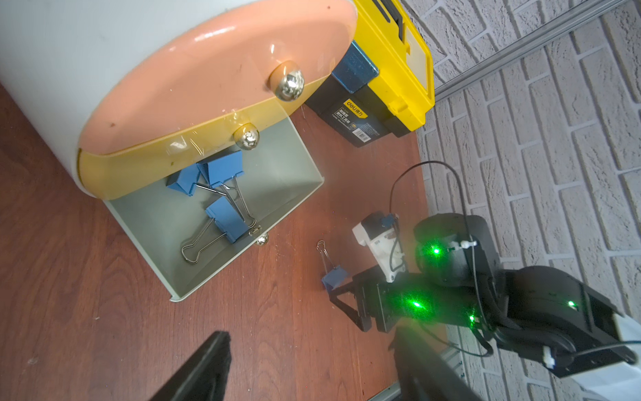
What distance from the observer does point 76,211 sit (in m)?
0.224

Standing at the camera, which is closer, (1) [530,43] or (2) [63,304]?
(2) [63,304]

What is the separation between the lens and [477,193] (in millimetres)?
689

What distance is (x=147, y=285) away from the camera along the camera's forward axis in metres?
0.249

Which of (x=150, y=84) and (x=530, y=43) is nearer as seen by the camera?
(x=150, y=84)

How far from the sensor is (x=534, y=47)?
613mm

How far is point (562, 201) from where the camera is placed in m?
0.553

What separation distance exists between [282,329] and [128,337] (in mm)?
187

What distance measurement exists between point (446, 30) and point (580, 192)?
0.469 metres

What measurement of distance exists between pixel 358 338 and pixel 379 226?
22.5 centimetres

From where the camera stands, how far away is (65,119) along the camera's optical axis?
0.311 feet

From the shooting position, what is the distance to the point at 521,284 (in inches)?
9.98

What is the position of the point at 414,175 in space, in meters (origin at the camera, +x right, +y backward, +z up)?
(0.294, -0.736, 0.074)

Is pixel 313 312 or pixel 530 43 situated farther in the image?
pixel 530 43

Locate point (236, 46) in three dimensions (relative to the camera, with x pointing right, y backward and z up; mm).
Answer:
(-37, -102, 63)

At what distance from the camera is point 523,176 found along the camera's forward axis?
61.3cm

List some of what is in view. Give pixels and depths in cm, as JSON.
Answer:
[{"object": "drawer cabinet", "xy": [96, 45], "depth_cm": 8.3}]

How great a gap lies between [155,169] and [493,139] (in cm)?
80.5
